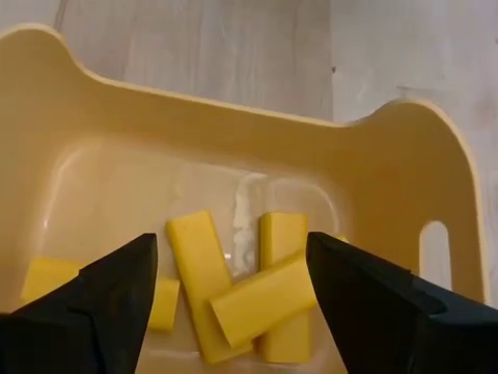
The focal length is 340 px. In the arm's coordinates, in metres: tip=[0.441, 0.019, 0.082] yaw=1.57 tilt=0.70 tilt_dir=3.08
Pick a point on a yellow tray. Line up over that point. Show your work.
Yellow tray: at (180, 99)
Spot straight below the gripper: (215, 266)
Gap right in the picture ≈ -0.020 m
Gap up in the picture ≈ 0.073 m
Picture right, in the arm's axes = (cos(yaw), sin(yaw)) = (cos(1.57), sin(1.57)) = (0.001, 1.000)
Picture up, in the arm's axes = (-sin(yaw), cos(yaw)) = (-1.000, 0.001)
Move = gap right × picture right + gap up × picture up = -0.020 × (0.001, 1.000) + 0.073 × (-1.000, 0.001) = (-0.073, -0.020) m
Target = tip + move = (0.441, 0.019) + (-0.073, -0.020) = (0.368, -0.001) m
Distance to move = √((-0.073)² + (-0.020)²) = 0.076 m
Lined up before the move (within 0.02 m)? 0.076 ≥ 0.02, so no
